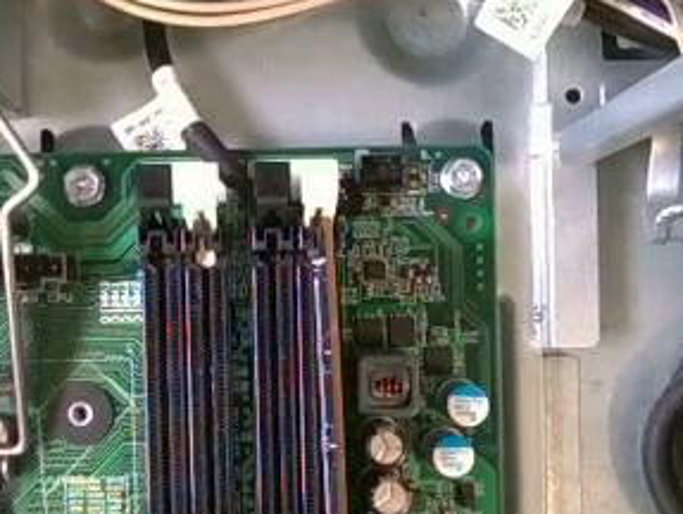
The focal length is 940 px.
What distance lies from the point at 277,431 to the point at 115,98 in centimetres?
7.5

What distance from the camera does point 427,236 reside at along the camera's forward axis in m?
0.184

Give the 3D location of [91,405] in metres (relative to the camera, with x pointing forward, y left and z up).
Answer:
(0.175, 0.048, -0.028)

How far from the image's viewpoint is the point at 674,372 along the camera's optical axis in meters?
0.200

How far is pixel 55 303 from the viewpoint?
176 mm

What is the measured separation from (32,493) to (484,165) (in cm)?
10.7

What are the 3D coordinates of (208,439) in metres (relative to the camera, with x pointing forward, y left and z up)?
(0.173, 0.025, -0.034)

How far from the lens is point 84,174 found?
177 millimetres

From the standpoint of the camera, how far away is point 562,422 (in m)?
0.197

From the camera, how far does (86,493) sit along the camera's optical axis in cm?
17.4

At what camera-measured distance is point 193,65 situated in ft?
0.626

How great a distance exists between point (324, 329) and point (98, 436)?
0.166 ft

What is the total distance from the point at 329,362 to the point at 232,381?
23 mm

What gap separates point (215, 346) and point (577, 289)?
0.239 ft

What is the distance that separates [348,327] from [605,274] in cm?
5.8

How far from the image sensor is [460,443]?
173 mm

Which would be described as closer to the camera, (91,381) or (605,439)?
(91,381)

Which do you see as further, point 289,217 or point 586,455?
point 586,455

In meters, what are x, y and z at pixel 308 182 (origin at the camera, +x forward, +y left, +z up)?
(0.165, 0.006, 0.013)

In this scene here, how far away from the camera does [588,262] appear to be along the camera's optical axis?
191 mm

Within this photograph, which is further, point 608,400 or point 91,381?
point 608,400
